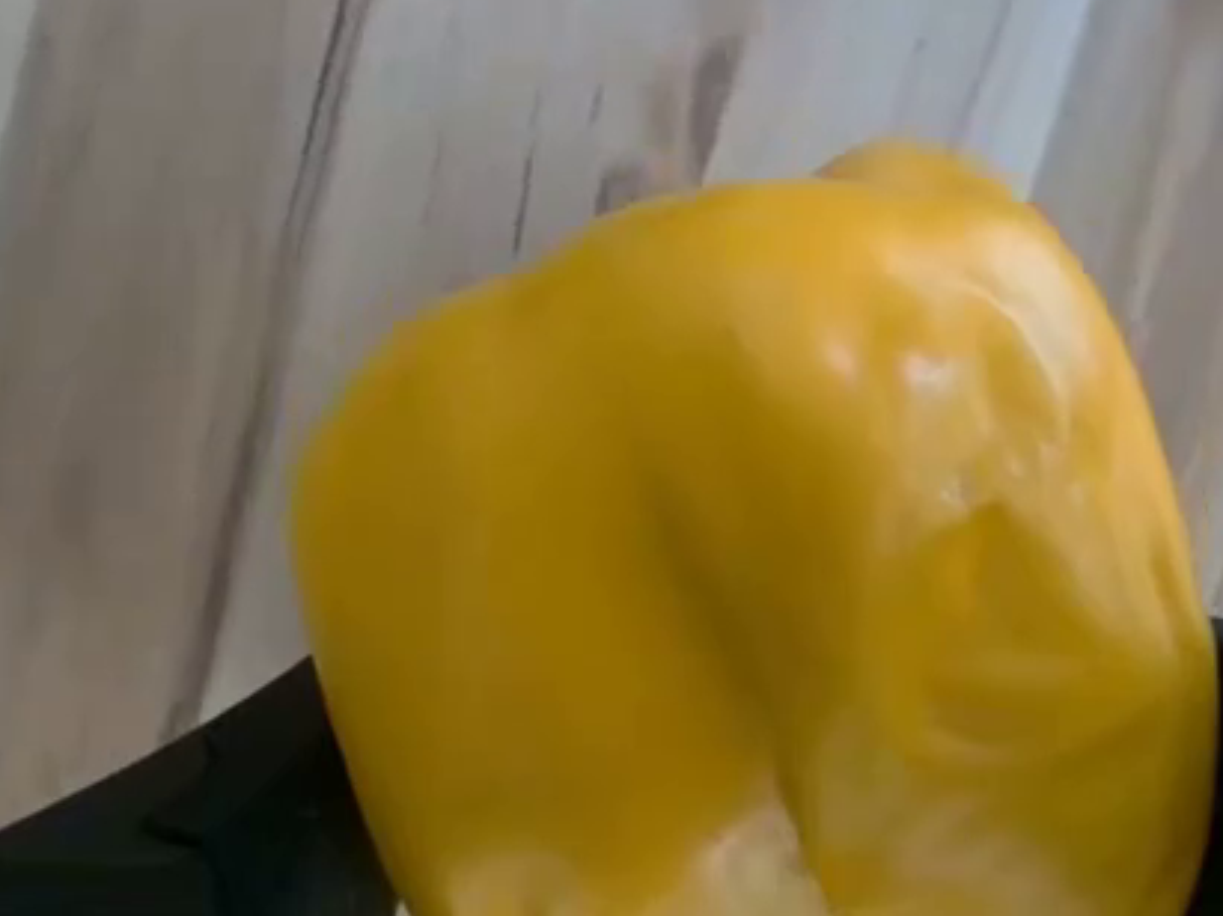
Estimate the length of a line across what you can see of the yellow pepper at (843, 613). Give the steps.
Real size ≈ 6.4 cm
Edge pixels: (338, 740), (1184, 528)
Size in the image = √((1184 − 338)² + (740 − 528)²) = 872 px
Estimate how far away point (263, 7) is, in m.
0.128
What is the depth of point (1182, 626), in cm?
6.8
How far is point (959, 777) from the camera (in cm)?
6.5
